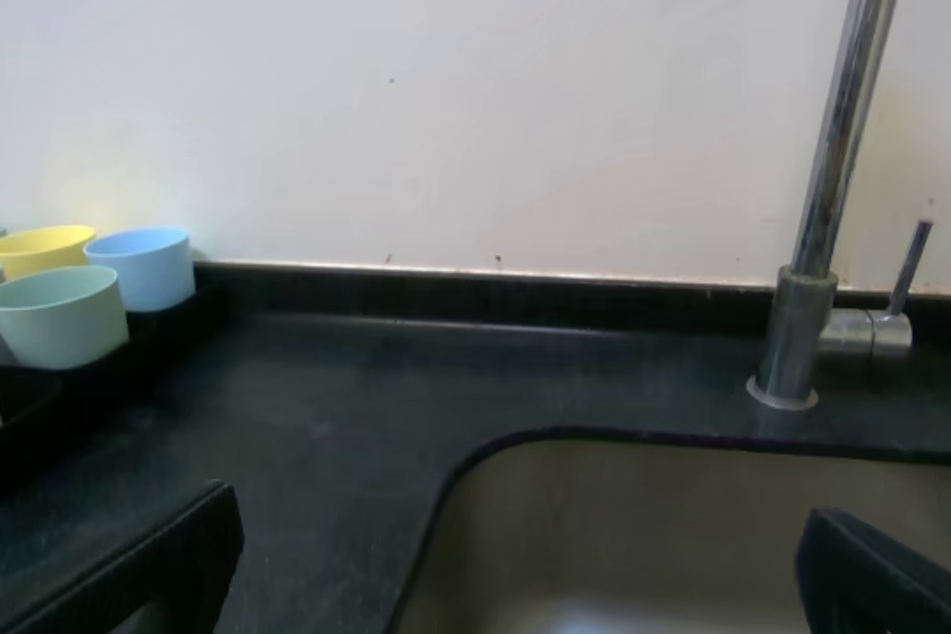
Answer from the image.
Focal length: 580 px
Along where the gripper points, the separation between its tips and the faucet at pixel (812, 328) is 27.0 cm.
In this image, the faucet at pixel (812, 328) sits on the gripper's right.
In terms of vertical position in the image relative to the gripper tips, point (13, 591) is further down.
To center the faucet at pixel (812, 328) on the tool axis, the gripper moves 19.1 cm right and 10.9 cm down.
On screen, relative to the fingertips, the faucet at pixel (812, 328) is higher.
